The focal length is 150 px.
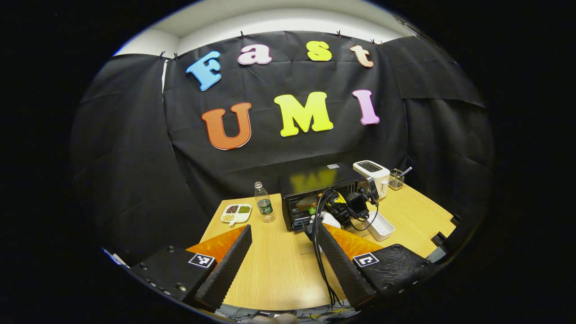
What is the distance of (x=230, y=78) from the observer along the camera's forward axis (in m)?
0.709

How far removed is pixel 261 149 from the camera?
0.882m

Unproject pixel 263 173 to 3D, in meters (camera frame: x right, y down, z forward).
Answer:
(-0.148, 0.049, 0.924)

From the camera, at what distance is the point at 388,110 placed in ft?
2.848

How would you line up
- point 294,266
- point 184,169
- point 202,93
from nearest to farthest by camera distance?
point 294,266, point 202,93, point 184,169

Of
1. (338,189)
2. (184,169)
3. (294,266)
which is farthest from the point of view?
(184,169)

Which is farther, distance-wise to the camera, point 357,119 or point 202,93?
point 357,119

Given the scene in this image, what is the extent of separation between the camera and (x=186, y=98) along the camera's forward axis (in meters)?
0.692

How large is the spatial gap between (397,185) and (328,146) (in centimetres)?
53.1

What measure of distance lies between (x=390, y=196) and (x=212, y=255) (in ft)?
2.697

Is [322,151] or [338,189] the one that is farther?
[322,151]

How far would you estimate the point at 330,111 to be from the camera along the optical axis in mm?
863

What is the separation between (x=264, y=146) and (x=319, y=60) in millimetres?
813

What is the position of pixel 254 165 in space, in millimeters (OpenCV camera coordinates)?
(-204, -4, 904)

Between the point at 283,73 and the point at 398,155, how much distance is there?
3.870 ft

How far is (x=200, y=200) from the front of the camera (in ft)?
2.992

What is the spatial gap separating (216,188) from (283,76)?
984mm

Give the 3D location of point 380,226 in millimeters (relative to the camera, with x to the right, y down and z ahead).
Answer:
(389, 282, 453)

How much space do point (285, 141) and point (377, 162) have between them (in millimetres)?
762

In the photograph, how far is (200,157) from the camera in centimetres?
83.2

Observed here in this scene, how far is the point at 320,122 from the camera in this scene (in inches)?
34.58

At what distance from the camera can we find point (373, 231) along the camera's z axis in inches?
16.54

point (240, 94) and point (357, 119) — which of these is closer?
point (240, 94)
